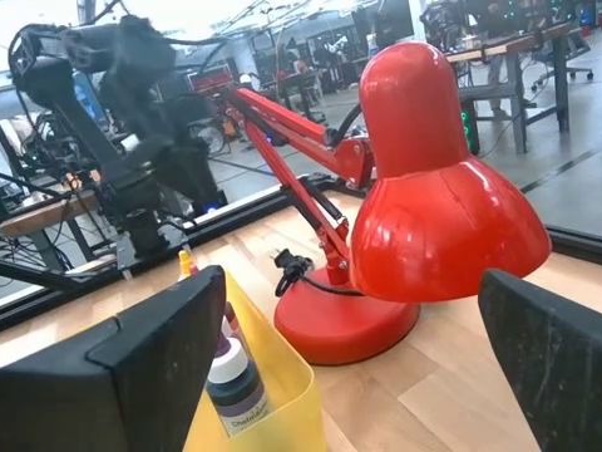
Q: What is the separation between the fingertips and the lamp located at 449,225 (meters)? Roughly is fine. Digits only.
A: 0.12
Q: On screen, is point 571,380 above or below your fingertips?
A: below
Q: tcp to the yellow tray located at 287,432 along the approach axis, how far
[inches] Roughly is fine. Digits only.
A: 4
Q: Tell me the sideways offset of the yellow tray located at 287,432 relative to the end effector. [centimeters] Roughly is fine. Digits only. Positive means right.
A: -3
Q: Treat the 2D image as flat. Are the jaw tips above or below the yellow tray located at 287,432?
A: above
